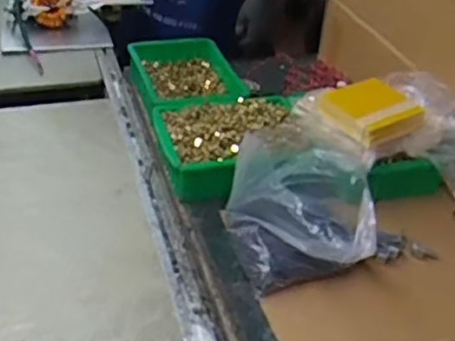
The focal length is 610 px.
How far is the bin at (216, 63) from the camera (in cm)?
119.6
